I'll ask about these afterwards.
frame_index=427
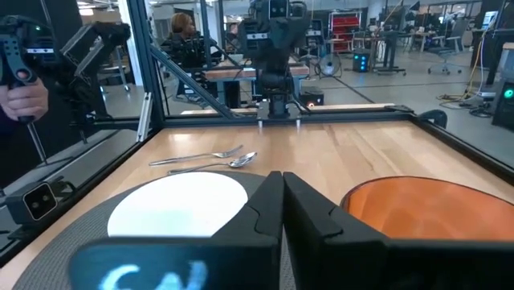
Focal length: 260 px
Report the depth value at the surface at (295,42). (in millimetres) 520
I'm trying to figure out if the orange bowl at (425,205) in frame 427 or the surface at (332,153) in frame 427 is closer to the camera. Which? orange bowl at (425,205) in frame 427
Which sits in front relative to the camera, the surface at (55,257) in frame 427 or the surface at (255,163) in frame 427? surface at (55,257) in frame 427
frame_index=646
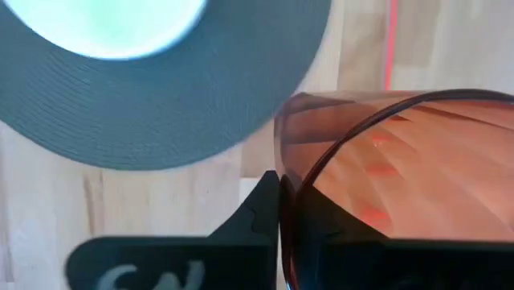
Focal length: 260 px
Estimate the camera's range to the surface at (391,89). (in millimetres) 253
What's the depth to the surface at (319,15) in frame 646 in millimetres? 231
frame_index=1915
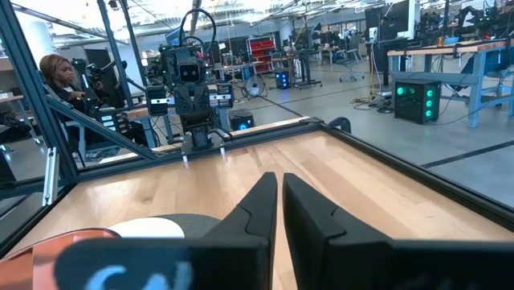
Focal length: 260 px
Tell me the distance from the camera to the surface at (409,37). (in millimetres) 3127
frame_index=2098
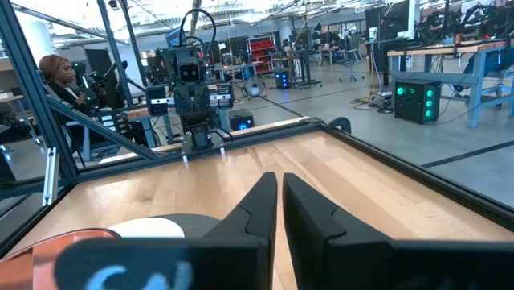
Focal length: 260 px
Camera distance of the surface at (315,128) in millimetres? 803
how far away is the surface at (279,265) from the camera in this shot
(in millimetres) 344
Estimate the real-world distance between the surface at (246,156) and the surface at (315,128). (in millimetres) 246
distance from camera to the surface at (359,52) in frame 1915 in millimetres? 4873
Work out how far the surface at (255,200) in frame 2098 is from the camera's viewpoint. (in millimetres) 78
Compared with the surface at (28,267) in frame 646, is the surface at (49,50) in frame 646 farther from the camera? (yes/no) No
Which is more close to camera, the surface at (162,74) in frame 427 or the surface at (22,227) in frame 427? surface at (22,227) in frame 427
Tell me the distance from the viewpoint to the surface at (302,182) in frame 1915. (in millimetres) 94
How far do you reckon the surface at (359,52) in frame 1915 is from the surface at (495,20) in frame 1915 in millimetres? 2458
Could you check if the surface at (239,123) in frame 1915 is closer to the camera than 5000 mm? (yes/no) Yes
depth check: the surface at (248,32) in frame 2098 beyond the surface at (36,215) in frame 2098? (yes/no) Yes
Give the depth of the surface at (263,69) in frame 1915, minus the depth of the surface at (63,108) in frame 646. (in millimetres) 4588
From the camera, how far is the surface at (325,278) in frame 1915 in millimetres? 63
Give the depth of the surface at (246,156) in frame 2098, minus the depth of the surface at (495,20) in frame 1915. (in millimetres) -1796
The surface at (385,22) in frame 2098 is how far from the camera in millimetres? 3464
